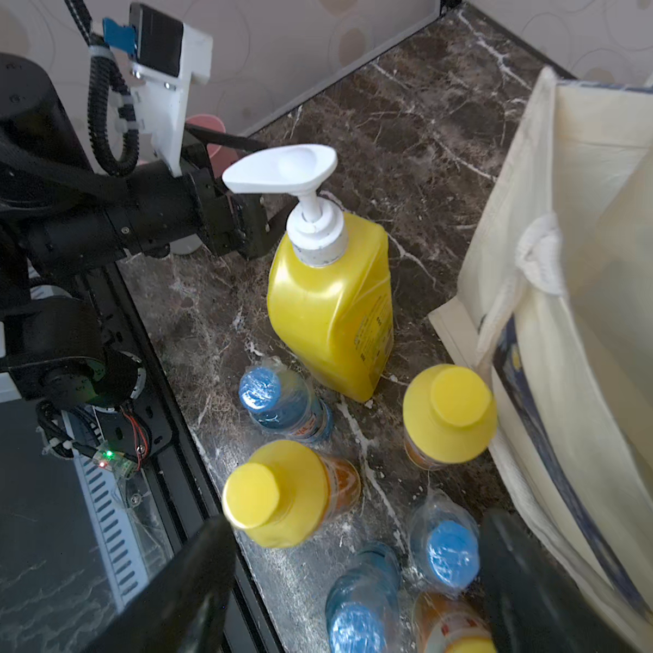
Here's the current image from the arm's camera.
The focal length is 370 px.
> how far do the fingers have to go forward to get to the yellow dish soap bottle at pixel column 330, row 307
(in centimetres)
14.9 centimetres or so.
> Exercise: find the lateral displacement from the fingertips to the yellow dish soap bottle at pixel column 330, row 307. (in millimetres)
Estimate: 18 millimetres left.
